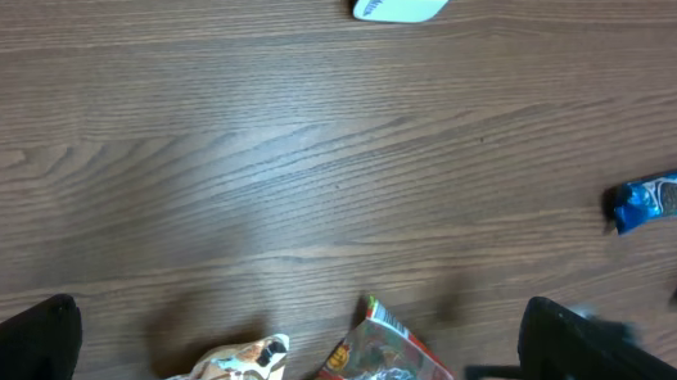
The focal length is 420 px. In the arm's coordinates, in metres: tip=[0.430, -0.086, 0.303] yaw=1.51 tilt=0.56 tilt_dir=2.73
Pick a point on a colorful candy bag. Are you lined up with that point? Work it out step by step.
Colorful candy bag: at (383, 369)
Spot straight below the gripper: (225, 227)
Gap right in the image ~ 0.157 m
Gap up in the image ~ -0.139 m
Image right, in the arm's axes = (cos(yaw), sin(yaw)) = (cos(1.51), sin(1.51)) = (0.061, 0.998)
Image up, in the arm's axes = (-sin(yaw), cos(yaw)) = (-0.998, 0.061)
Move = gap right * image right + gap up * image up = 0.157 * (0.061, 0.998) + (-0.139) * (-0.998, 0.061) = (0.148, 0.148) m
Target = tip + move = (0.430, -0.086) + (0.148, 0.148) = (0.578, 0.062) m
Distance to move = sqrt(0.148**2 + 0.148**2) = 0.209 m
Lined up (within 0.02 m)? 0.209 >= 0.02, so no
